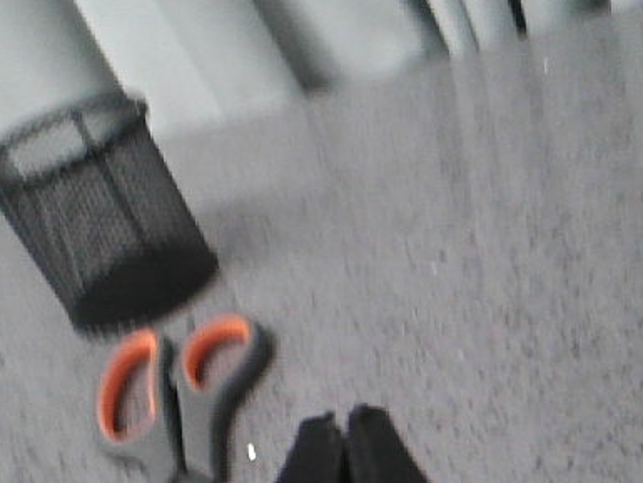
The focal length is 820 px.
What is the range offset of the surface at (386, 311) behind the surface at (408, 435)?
Depth difference is 64 millimetres.
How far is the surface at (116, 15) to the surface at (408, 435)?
Somewhere around 435 millimetres.
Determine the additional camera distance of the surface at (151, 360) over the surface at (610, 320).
The surface at (151, 360) is 65 millimetres farther back.
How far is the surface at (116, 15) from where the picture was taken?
It's about 606 millimetres away.
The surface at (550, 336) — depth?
300 millimetres.
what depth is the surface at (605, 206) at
Roughly 357 millimetres.
